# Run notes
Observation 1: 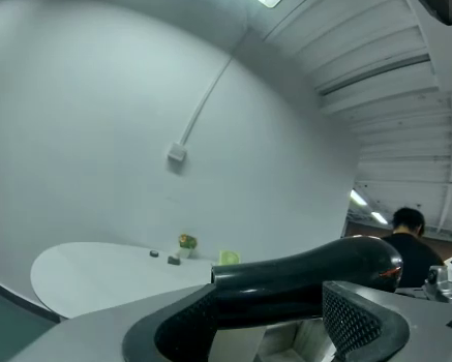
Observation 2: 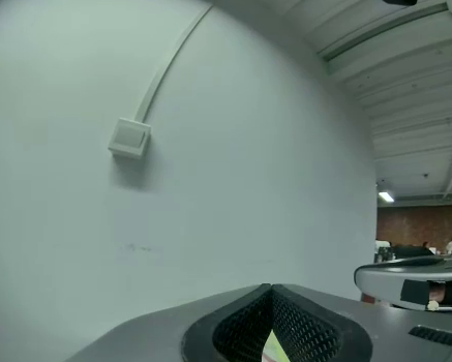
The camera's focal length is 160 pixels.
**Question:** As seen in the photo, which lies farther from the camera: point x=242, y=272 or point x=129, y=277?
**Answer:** point x=242, y=272

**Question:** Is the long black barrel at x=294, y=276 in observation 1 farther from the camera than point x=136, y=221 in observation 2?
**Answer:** No

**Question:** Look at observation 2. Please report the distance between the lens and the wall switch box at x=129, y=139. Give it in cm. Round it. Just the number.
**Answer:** 38

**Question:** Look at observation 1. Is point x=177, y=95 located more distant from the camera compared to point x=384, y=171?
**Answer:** No

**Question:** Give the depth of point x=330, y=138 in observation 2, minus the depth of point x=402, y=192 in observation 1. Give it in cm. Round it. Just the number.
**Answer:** -93

